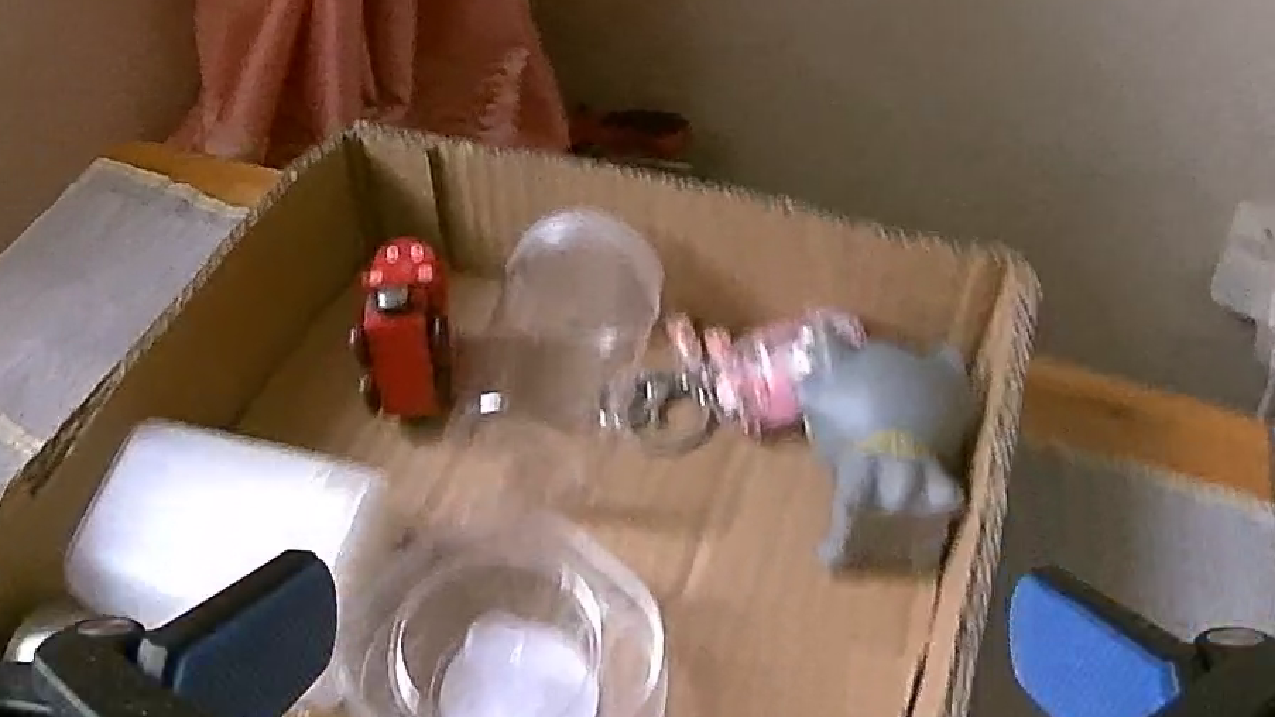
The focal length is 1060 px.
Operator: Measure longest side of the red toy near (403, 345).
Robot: ~0.059 m
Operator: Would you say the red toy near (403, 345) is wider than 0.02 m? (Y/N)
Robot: Y
